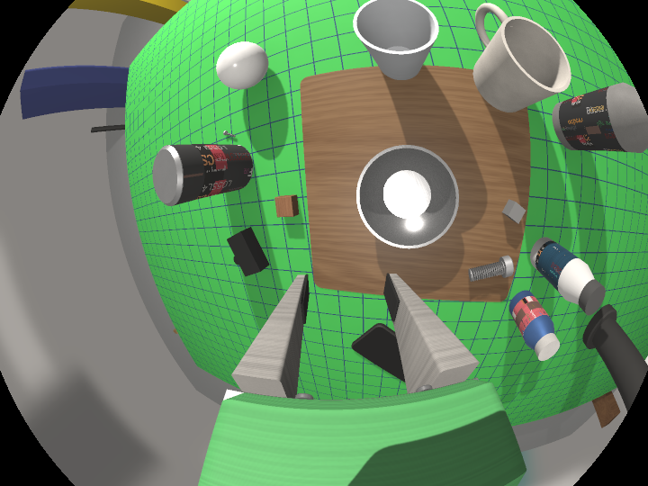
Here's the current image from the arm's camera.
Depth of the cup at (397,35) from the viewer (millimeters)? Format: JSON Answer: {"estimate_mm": 139}
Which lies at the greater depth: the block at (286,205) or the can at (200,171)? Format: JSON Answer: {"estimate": "block"}
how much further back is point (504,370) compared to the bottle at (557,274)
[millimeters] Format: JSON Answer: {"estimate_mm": 112}
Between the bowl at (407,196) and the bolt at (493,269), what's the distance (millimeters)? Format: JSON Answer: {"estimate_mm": 132}
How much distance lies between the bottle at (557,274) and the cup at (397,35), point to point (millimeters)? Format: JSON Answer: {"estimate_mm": 290}
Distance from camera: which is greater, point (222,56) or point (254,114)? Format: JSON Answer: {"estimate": "point (254,114)"}
